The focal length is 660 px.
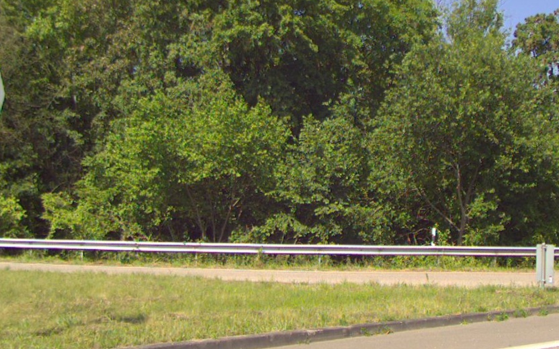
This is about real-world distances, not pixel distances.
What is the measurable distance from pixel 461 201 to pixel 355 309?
1997 centimetres

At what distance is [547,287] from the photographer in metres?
11.9

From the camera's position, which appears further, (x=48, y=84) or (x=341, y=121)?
(x=48, y=84)

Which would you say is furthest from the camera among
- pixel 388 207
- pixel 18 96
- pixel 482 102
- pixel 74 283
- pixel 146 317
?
pixel 18 96

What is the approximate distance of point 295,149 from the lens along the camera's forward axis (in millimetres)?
28282

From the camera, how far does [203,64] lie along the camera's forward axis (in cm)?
3283

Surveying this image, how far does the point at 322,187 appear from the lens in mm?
27094

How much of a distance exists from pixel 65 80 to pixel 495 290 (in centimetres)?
2877

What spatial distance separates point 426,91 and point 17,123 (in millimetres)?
19923

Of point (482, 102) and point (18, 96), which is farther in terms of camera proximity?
point (18, 96)

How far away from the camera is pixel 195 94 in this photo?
3273 centimetres

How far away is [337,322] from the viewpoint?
8.53m

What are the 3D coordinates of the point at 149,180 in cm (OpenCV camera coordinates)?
(-537, 26, 2739)

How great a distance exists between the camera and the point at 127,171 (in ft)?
94.8

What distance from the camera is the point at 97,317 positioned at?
7747 mm

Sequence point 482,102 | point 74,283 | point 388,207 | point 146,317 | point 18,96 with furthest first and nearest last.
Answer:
point 18,96, point 388,207, point 482,102, point 74,283, point 146,317

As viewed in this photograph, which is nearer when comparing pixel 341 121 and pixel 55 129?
pixel 341 121

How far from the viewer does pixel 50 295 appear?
31.6 feet

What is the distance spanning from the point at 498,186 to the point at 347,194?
6.10m

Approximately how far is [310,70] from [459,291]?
73.9 ft

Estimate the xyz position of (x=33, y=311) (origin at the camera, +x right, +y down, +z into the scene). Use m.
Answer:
(-3.09, 1.65, 8.26)

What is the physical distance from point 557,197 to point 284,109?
41.7 ft

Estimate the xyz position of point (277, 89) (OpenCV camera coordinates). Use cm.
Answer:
(-8, -387, 3188)
